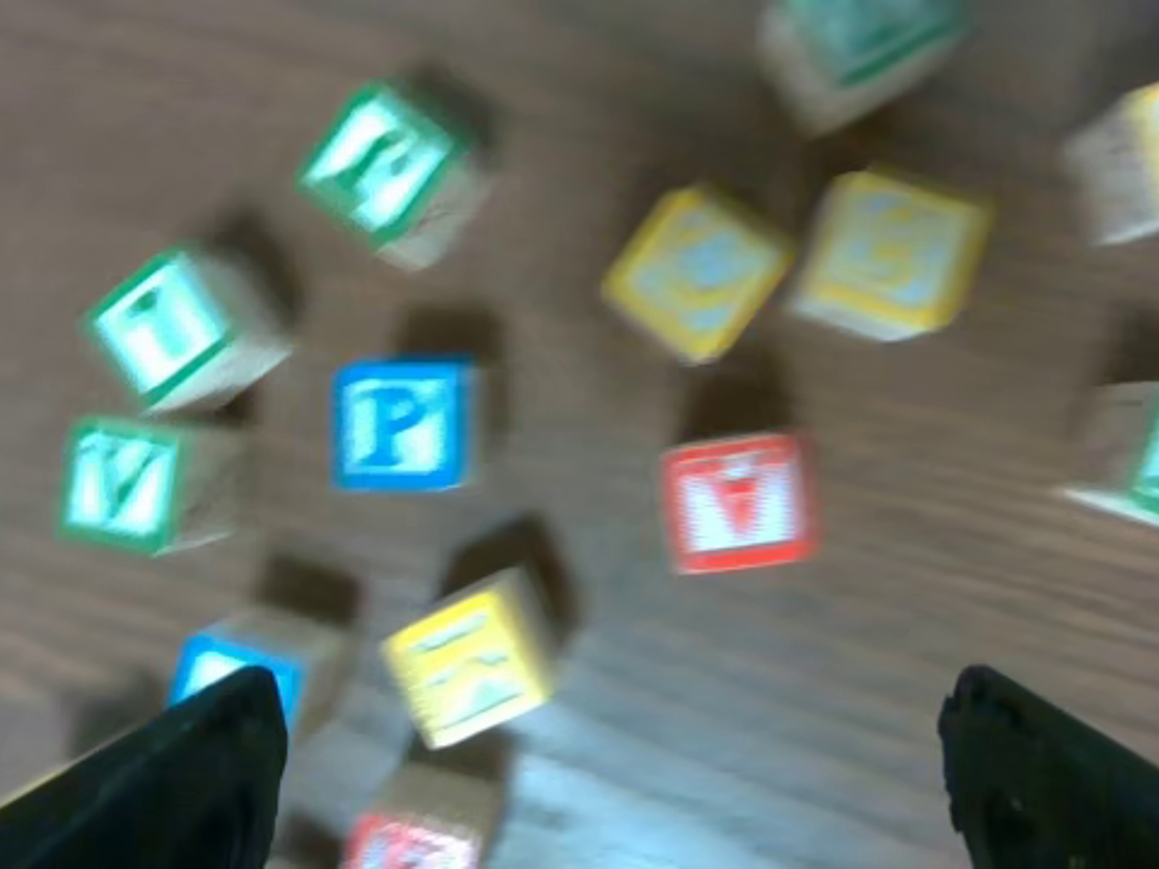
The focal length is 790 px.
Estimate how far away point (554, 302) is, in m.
0.21
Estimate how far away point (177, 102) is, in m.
0.22
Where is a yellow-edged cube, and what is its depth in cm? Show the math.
Location: (474, 655)
Opposite edges: (404, 693), (548, 625)
Span in pixels = sqrt((548 - 404)^2 + (693 - 625)^2) = 159 px
Physical span: about 3.9 cm
Distance from the camera = focal length * physical span / span in pixels = 790 * 3.9 / 159 = 19.4 cm
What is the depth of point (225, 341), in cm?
19.1
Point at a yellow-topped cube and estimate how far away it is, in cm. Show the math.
Location: (701, 266)
Opposite edges: (653, 331), (743, 211)
Span in pixels = sqrt((743 - 653)^2 + (331 - 211)^2) = 150 px
Physical span: about 3.4 cm
Distance from the camera = focal length * physical span / span in pixels = 790 * 3.4 / 150 = 17.9 cm
